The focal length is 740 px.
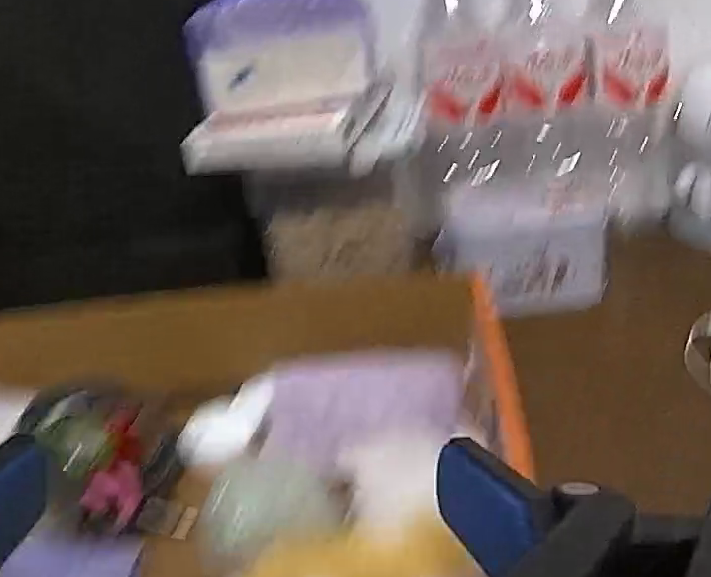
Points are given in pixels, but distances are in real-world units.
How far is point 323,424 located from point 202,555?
0.08 m

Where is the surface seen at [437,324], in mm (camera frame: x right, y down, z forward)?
(45, 19, 402)

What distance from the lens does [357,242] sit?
1.572ft

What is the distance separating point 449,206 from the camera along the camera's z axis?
0.49 meters

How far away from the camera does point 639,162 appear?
1.709ft

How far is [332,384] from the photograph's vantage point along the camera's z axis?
34.7cm

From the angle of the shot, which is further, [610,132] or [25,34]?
[610,132]

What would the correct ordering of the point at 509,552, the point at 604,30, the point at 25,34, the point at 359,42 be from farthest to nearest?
the point at 604,30
the point at 25,34
the point at 359,42
the point at 509,552

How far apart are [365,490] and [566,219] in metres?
0.24

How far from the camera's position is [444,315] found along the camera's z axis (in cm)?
39.9

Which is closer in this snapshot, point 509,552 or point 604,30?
point 509,552

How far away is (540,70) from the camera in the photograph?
1.604 ft

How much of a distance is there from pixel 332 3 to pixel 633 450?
28.8 cm

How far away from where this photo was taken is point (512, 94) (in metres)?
0.50

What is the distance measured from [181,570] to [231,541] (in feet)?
0.18

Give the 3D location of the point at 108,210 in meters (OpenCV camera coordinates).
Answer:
(-0.172, -0.055, 0.498)

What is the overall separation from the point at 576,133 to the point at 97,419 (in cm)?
37.0

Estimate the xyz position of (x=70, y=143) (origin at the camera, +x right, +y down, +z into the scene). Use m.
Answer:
(-0.194, -0.100, 0.476)

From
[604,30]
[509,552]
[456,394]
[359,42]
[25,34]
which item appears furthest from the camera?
[604,30]

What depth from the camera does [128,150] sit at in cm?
47.4

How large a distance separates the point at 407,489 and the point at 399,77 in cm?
32.2

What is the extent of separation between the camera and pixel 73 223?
1.662ft

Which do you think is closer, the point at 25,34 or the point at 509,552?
the point at 509,552
